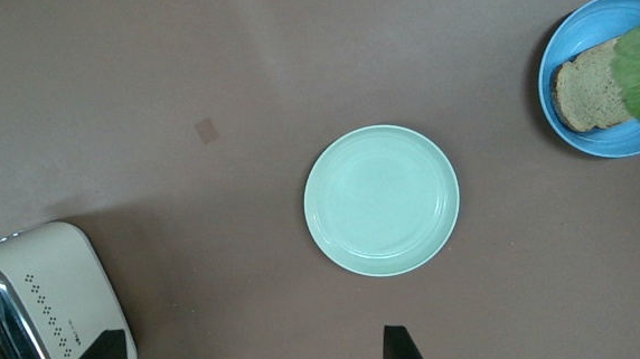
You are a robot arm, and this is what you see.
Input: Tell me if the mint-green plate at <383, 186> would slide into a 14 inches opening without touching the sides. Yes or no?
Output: Yes.
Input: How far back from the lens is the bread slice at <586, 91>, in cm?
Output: Its depth is about 52.3 centimetres.
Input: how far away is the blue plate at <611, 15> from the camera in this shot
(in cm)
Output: About 52.9 centimetres.
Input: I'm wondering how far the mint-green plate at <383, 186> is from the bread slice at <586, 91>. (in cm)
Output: It's about 27.0 centimetres.
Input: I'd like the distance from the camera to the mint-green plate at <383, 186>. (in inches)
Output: The mint-green plate at <383, 186> sits about 22.5 inches away.
